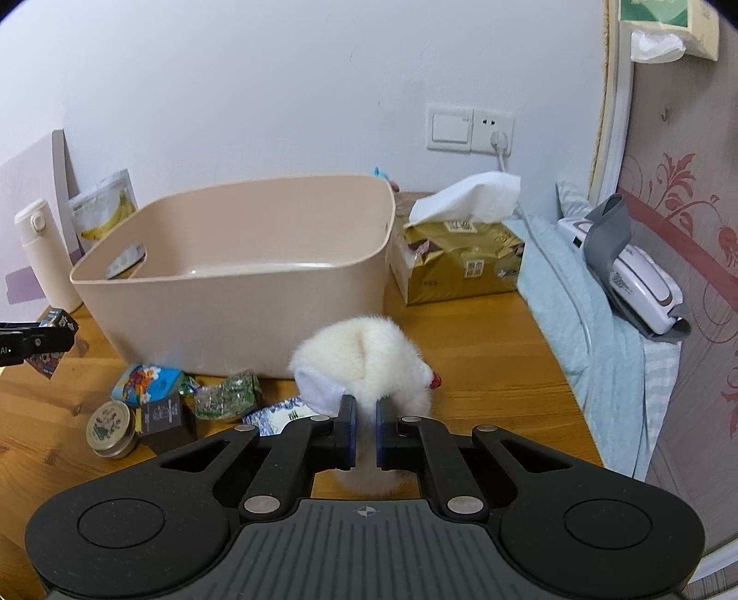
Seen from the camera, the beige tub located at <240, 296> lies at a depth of 21.2 cm.
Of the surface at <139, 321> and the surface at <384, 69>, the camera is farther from the surface at <384, 69>.
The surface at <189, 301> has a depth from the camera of 21.6 cm.
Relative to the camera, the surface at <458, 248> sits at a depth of 32.9 cm.
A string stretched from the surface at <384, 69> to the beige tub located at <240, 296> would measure 51.9 cm.
